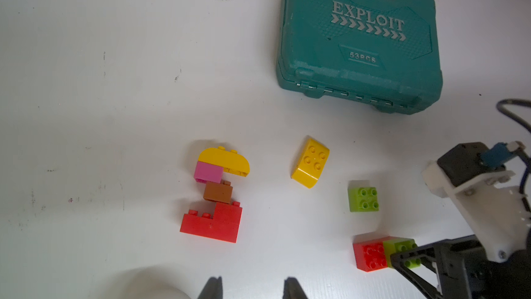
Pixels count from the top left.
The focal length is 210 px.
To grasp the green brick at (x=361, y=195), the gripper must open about 1.5 inches.
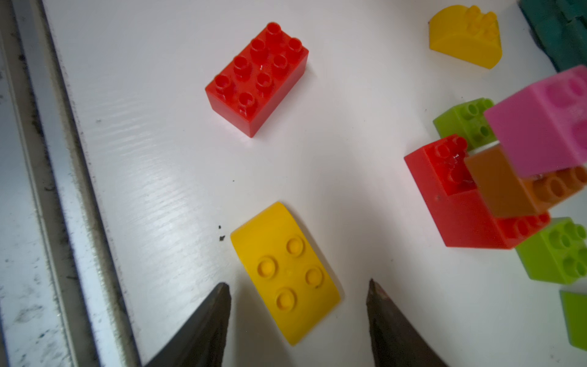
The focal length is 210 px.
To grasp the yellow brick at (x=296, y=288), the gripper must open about 1.2 inches.
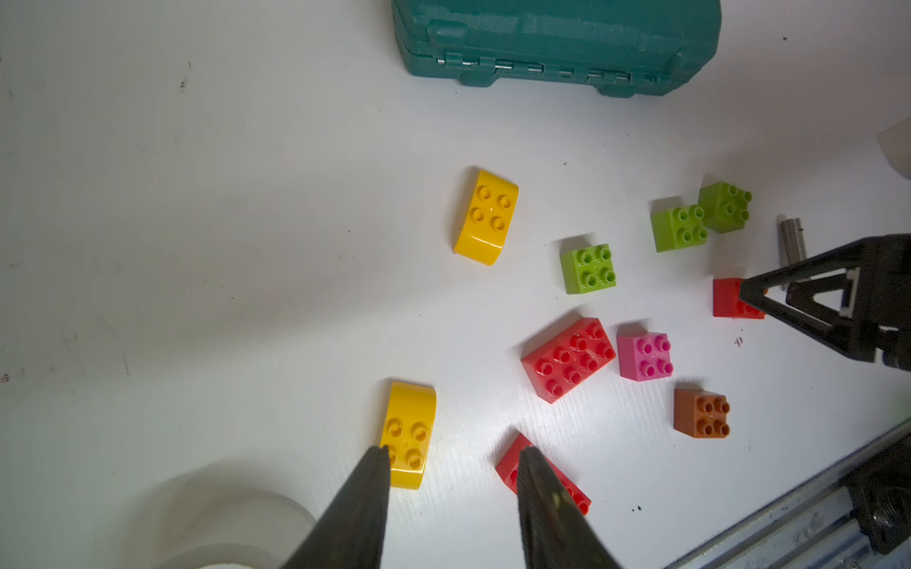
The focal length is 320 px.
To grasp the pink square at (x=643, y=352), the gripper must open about 1.5 inches.
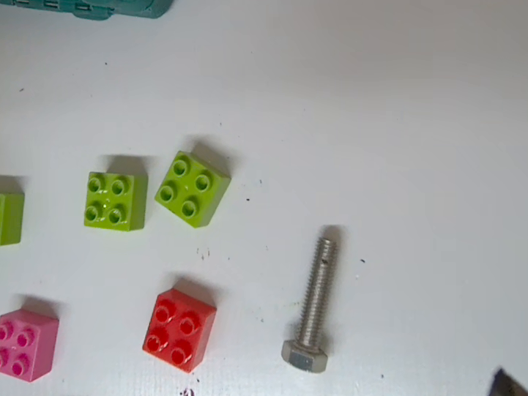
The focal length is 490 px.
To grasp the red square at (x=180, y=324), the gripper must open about 1.4 inches.
